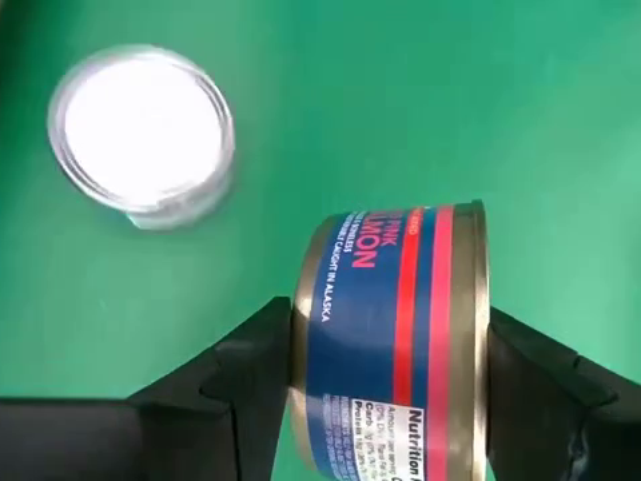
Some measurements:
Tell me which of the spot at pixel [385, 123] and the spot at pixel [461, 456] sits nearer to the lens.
the spot at pixel [461, 456]
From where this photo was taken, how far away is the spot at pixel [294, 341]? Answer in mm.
100 mm
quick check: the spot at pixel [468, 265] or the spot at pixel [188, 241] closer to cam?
the spot at pixel [468, 265]
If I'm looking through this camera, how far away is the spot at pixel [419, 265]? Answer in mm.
96 mm
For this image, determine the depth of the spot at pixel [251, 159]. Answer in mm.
245 mm
